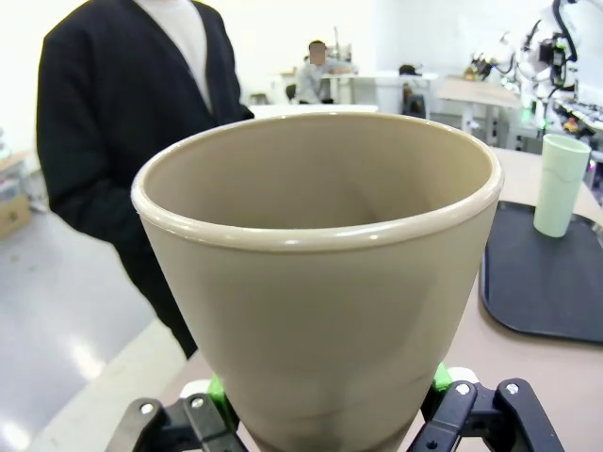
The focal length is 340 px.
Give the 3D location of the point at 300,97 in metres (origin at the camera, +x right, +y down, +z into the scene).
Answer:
(-0.006, -1.367, 3.341)

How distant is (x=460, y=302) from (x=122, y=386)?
154.6 centimetres

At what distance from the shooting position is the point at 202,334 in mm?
72

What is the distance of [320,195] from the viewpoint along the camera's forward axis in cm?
12.5

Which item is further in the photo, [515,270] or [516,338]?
[515,270]

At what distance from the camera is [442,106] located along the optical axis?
386.3 centimetres

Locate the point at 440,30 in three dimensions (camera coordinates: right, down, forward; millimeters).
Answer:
(1950, -2800, 3954)

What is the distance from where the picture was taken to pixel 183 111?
515 millimetres

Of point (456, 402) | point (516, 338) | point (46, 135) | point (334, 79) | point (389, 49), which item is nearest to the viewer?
point (456, 402)

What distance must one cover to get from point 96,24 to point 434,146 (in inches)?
21.06

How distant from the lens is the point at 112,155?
1.569 feet

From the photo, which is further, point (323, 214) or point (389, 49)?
point (389, 49)

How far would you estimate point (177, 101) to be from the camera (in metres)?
0.51

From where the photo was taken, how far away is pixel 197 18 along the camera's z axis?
54.7cm

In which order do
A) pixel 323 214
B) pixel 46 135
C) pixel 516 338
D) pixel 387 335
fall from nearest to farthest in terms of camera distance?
pixel 387 335 → pixel 323 214 → pixel 516 338 → pixel 46 135

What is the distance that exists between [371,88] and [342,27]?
778 millimetres

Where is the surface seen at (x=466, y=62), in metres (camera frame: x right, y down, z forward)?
(2.321, -2.356, 4.017)

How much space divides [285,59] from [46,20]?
10.629 ft

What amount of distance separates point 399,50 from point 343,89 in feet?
4.49

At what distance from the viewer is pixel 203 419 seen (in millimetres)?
84

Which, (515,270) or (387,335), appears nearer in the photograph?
(387,335)

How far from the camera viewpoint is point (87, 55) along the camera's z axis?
39.1 centimetres
